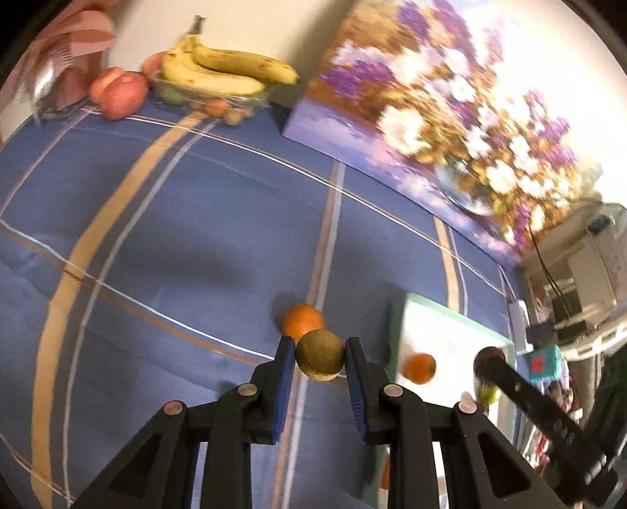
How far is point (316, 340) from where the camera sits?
11.0 centimetres

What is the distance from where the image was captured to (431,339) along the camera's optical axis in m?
0.266

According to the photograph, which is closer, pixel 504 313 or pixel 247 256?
pixel 247 256

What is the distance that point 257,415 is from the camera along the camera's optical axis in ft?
0.203

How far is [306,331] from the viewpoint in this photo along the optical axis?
18.8cm

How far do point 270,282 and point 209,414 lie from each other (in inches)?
6.36

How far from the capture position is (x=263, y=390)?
0.071 m

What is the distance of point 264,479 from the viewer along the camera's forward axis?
0.437 ft

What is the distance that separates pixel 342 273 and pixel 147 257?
0.193m

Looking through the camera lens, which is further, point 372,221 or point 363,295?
point 372,221

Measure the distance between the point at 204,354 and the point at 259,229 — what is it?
0.425 feet

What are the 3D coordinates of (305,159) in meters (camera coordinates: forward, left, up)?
(0.324, 0.011, 0.132)

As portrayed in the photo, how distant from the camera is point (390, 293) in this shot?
27.3 cm

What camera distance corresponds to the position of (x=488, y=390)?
0.244m

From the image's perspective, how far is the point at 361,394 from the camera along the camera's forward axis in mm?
69

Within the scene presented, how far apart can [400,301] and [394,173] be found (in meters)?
0.214

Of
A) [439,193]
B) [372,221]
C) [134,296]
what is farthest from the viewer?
[439,193]

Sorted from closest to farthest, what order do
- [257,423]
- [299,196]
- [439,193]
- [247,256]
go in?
1. [257,423]
2. [247,256]
3. [299,196]
4. [439,193]

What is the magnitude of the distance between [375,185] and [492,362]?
29.5cm

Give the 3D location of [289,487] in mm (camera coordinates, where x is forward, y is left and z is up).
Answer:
(136, 21, -192)

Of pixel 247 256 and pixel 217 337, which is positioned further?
pixel 247 256

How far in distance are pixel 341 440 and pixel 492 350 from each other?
15.3cm

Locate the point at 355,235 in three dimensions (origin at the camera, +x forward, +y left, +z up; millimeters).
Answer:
(291, -50, 23)
